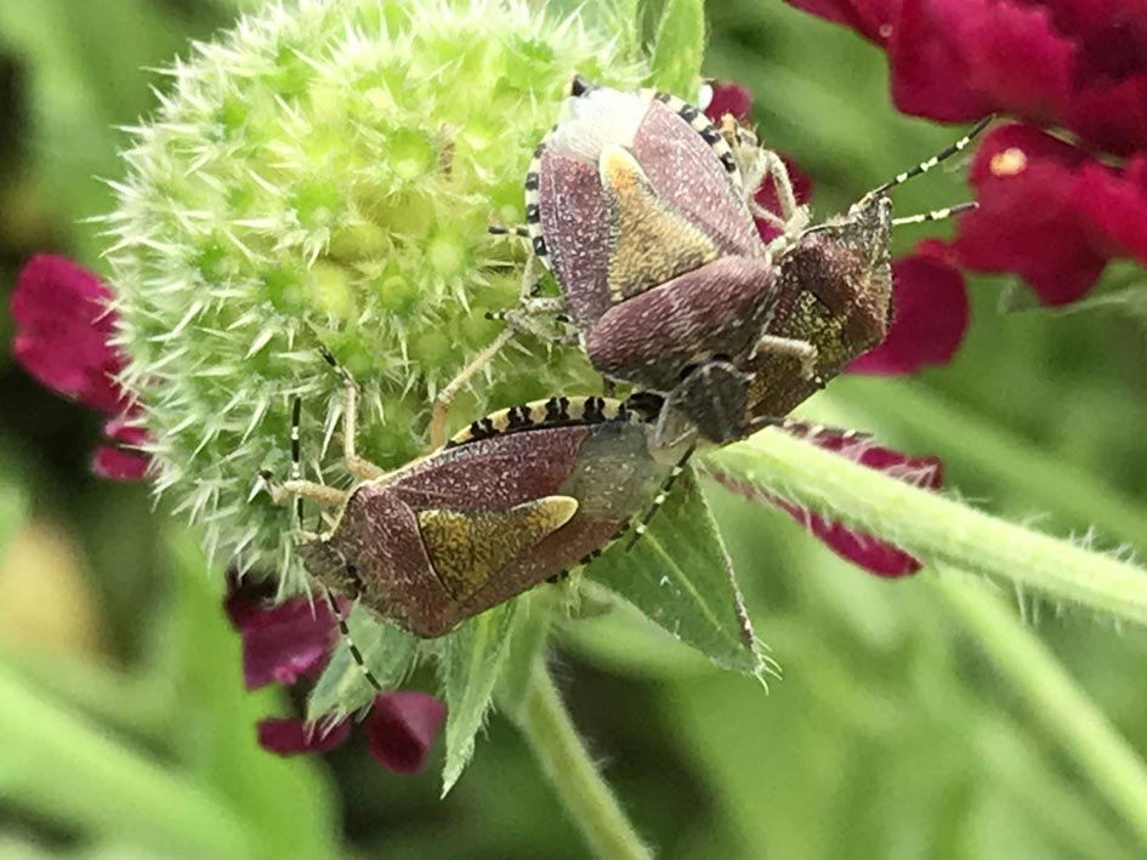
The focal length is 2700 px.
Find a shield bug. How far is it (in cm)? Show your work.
Location: (482, 510)
Endpoints: (307, 568), (664, 451)
Span in pixels = √((664 − 307)² + (568 − 451)²) = 376 px
Physical span ≈ 1.1 cm
Distance from the camera = focal length × physical span ÷ span in pixels = 2700 × 1.1 ÷ 376 = 7.9 cm
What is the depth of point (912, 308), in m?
0.091
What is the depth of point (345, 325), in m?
0.078
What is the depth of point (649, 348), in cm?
7.6
